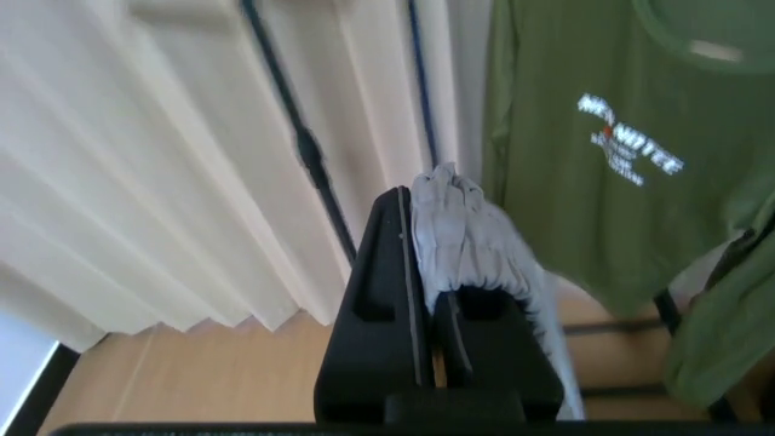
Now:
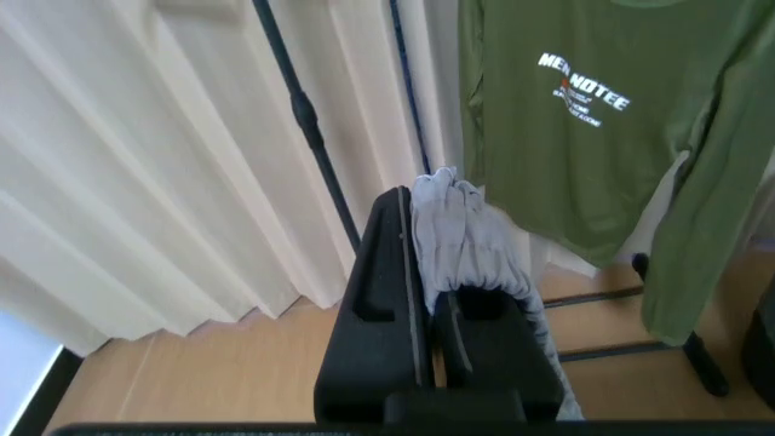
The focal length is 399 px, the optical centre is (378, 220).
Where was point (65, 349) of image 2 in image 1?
[62, 345]
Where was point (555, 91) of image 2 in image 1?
[594, 138]
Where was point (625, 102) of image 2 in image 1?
[676, 166]
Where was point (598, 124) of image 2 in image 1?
[641, 183]
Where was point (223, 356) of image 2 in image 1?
[221, 358]
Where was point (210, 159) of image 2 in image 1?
[207, 169]
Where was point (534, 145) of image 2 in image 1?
[562, 188]
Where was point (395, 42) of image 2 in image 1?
[412, 66]
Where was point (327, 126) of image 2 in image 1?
[330, 144]
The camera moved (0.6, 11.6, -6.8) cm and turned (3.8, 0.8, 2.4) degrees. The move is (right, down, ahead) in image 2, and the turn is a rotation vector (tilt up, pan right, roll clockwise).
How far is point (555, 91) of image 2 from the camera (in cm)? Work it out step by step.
Same point in image 1: (594, 138)
Lens distortion: small
With the camera's turn undone = (594, 138) rotated by (-3.8, -0.8, -2.4) degrees = (581, 157)
Shift in y = 157 − 91 = 66 px
Pixels from centre = 157 − 220 = -63 px
Depth = (focal length × move down − pixels from centre × move ahead) ÷ shift = (399 × 11.6 − (-63) × (-6.8)) ÷ 66 = (4628.4 − 428.4) ÷ 66 = 4200 ÷ 66 = 63.6 cm
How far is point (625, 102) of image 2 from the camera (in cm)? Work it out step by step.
Same point in image 1: (676, 166)
Lens distortion: small
With the camera's turn undone = (676, 166) rotated by (-3.8, -0.8, -2.4) degrees = (663, 181)
Shift in y = 181 − 102 = 79 px
Pixels from centre = 181 − 220 = -39 px
Depth = (focal length × move down − pixels from centre × move ahead) ÷ shift = (399 × 11.6 − (-39) × (-6.8)) ÷ 79 = (4628.4 − 265.2) ÷ 79 = 4363.2 ÷ 79 = 55.2 cm
